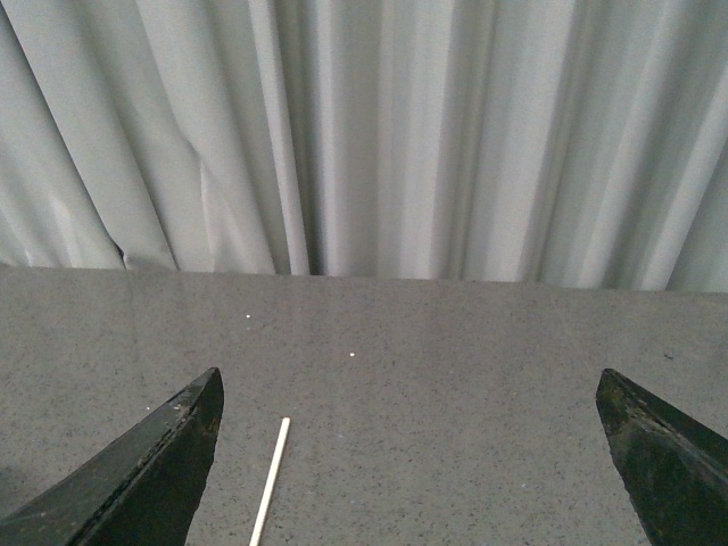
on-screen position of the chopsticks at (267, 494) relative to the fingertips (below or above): below
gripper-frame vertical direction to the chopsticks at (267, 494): down
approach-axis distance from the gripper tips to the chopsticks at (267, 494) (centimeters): 16.4
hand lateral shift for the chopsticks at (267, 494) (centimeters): left by 9.1
